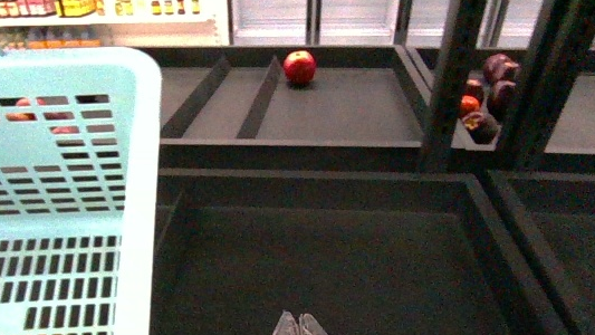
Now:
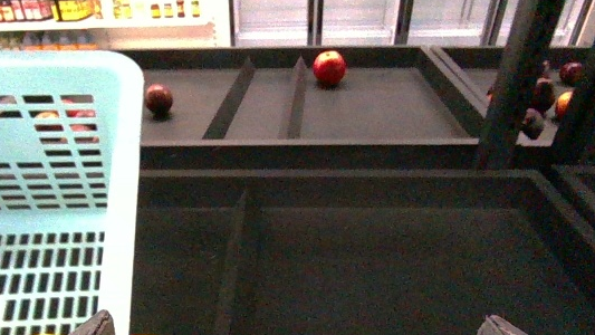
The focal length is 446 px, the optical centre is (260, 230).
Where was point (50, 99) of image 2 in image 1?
[65, 101]
